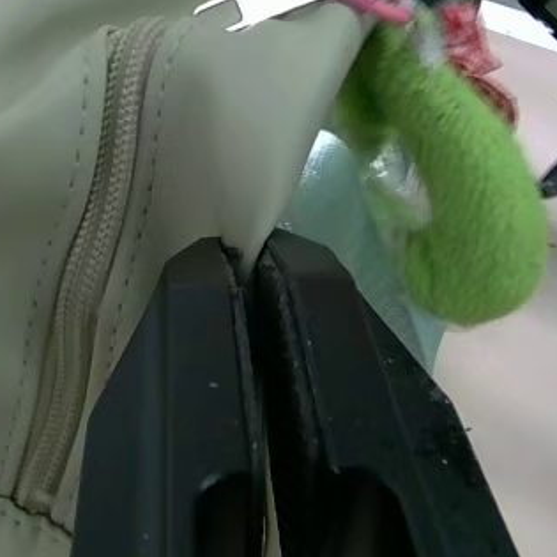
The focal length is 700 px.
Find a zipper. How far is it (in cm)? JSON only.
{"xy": [133, 46], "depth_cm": 10.8}
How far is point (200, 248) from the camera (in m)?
0.091
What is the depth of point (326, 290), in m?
0.074
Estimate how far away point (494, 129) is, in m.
0.128
